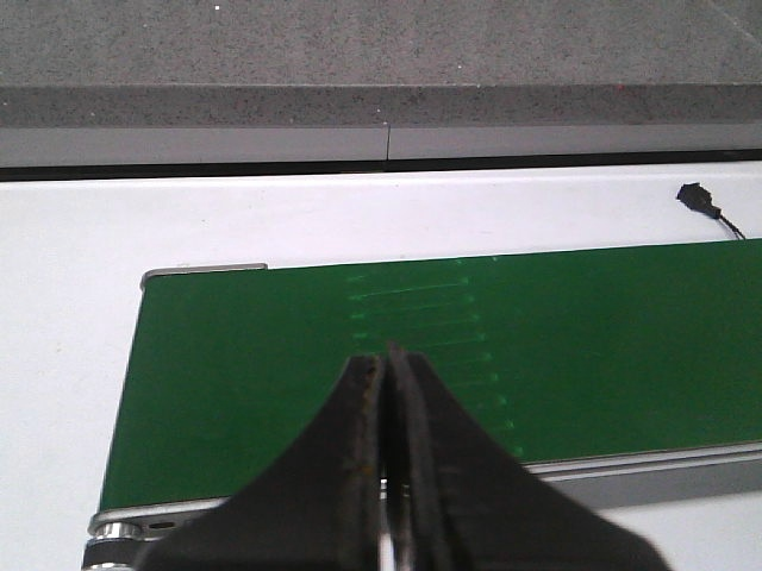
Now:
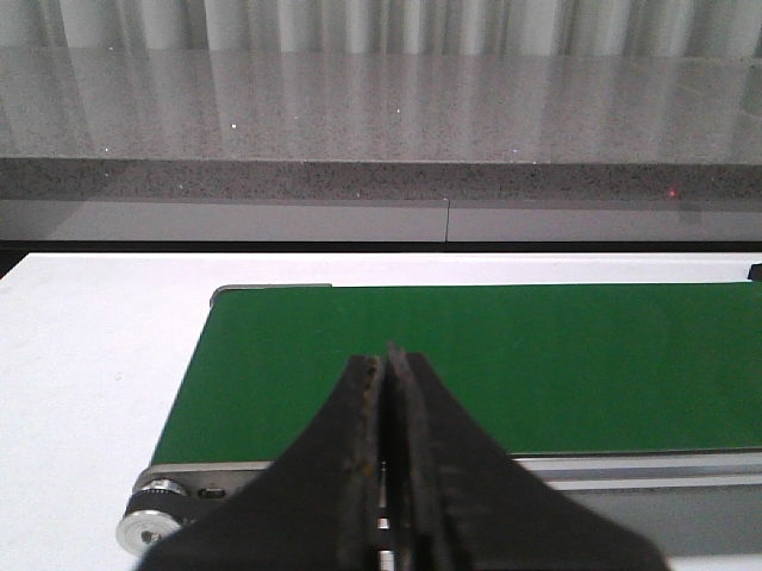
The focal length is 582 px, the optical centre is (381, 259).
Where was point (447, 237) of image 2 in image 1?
[387, 155]
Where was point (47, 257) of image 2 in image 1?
out of view
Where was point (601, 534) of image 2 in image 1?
on the gripper
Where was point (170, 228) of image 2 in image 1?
[89, 155]
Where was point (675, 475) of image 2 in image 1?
[574, 473]
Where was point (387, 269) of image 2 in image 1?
[326, 197]
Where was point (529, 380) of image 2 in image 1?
[455, 381]
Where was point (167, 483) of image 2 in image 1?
[121, 527]
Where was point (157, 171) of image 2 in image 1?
[63, 100]
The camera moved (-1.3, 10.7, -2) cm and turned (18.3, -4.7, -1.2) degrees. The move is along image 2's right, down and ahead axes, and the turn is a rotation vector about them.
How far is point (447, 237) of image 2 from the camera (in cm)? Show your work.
In image 1: (387, 155)
Lens distortion: small
With the camera's turn undone = (387, 155) rotated by (-18.3, 4.7, 1.2) degrees = (435, 343)
Parallax in y = 343 - 237 = 106 px
Pixels from centre = 343 - 259 = 84 px
Depth = (focal length × move down - pixels from centre × move ahead) / parallax = (582 × 10.7 - 84 × (-2)) / 106 = (6227.4 - (-168)) / 106 = 6395.4 / 106 = 60.3 cm
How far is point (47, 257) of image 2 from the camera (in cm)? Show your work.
In image 1: out of view, so can't triangulate
Depth ≈ 57.3 cm
